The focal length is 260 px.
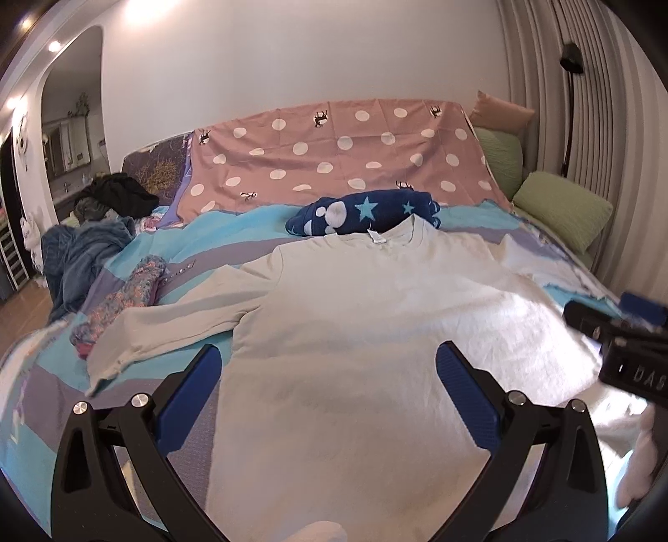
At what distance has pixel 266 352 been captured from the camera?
0.260m

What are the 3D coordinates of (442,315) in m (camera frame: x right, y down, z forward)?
(0.136, 0.053, 0.290)

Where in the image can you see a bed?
(267, 234)

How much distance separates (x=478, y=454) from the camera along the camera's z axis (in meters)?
0.144

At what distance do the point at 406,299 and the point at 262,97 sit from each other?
1296mm

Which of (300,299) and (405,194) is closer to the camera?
(300,299)

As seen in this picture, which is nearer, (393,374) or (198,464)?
(198,464)

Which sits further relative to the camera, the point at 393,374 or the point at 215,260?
the point at 215,260

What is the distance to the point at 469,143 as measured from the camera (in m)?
1.023

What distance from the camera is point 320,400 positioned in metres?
0.211

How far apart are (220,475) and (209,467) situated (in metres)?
0.013

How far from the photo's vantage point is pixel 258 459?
0.161 meters

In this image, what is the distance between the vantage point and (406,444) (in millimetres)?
167

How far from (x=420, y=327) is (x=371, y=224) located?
0.318m

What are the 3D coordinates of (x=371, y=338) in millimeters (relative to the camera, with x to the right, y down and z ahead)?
(44, 73, 270)

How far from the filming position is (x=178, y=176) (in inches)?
41.24

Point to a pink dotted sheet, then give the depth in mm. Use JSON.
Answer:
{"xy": [334, 163], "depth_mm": 1015}

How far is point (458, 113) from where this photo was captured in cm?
104.2

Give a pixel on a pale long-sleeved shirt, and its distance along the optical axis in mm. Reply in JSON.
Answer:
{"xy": [368, 334], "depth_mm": 277}

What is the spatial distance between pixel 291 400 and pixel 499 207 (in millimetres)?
915
